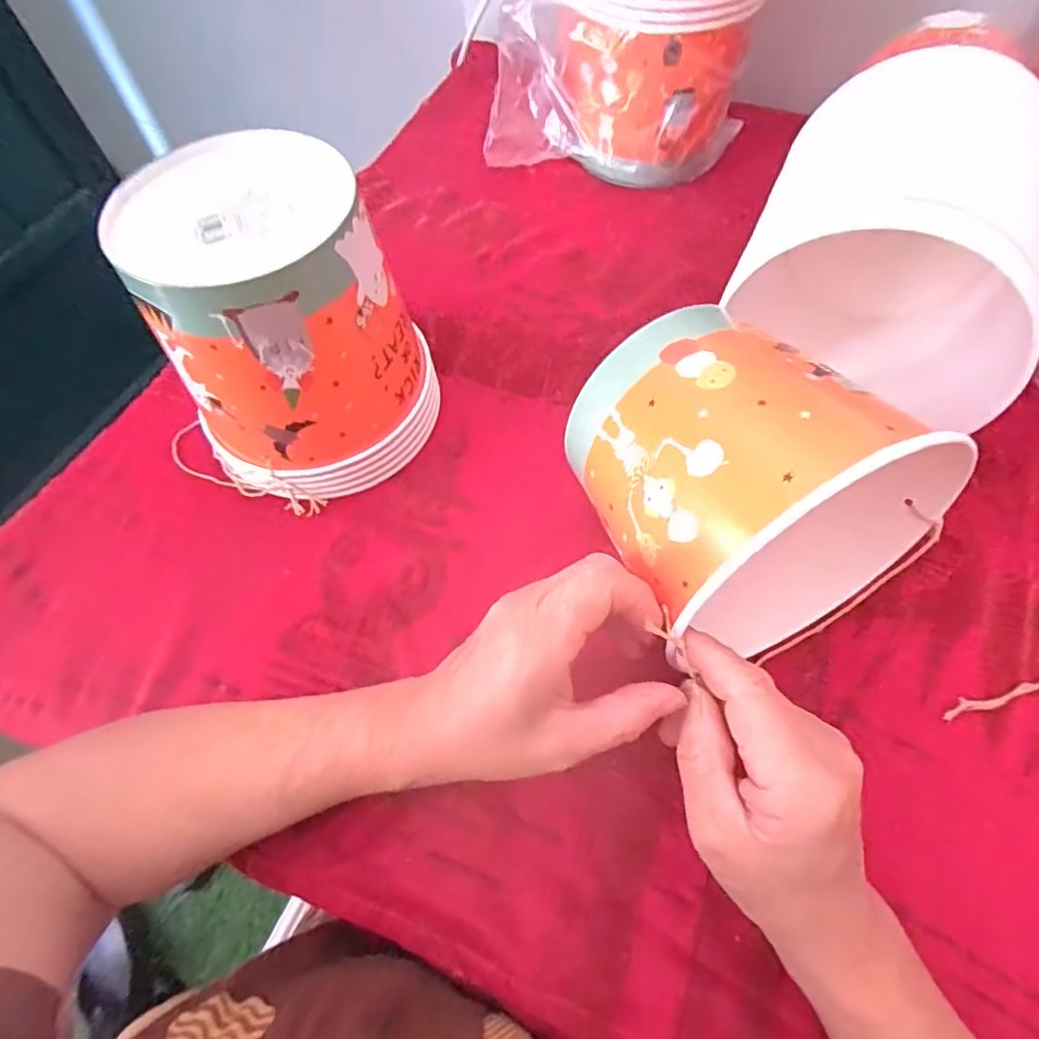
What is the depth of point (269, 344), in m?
0.306
